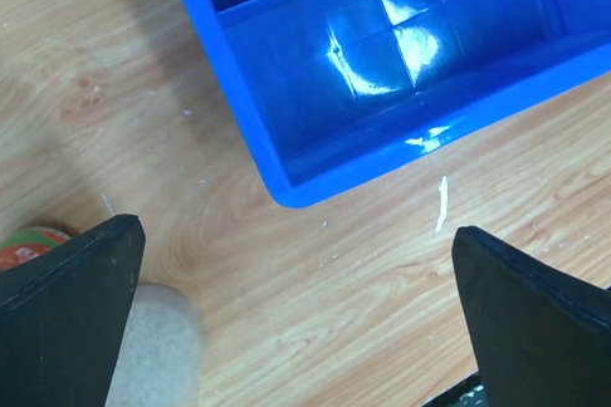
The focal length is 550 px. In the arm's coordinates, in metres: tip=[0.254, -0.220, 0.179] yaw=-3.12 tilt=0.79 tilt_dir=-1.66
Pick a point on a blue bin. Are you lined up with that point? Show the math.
Blue bin: at (379, 55)
Where the gripper would land, going straight down: (275, 186)
Error right in the image ≈ 0.064 m
Error up in the image ≈ 0.065 m
Image right, in the arm's axes = (cos(yaw), sin(yaw)) = (cos(-3.12), sin(-3.12)) = (-1.000, -0.022)
Image up, in the arm's axes = (-sin(yaw), cos(yaw)) = (0.022, -1.000)
Move = error right × image right + error up × image up = 0.064 × (-1.000, -0.022) + 0.065 × (0.022, -1.000) = (-0.063, -0.066) m
New position = tip + move = (0.254, -0.220) + (-0.063, -0.066) = (0.191, -0.286) m
Distance to move = √((-0.063)² + (-0.066)²) = 0.091 m
Lined up (within 0.02 m)? 0.091 ≥ 0.02, so no
